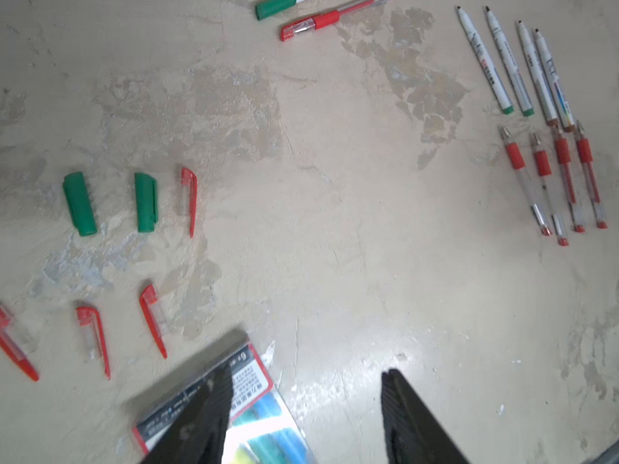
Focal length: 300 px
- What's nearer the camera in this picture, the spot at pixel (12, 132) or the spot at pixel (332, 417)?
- The spot at pixel (12, 132).
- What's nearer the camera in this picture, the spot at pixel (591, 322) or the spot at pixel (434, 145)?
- The spot at pixel (434, 145).
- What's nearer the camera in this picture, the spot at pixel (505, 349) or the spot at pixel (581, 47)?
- The spot at pixel (505, 349).
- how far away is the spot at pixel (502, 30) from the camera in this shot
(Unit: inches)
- 14.6 inches.
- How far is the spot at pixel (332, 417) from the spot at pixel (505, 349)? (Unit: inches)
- 8.3 inches.
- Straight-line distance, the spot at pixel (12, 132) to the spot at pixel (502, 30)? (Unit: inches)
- 20.3 inches.
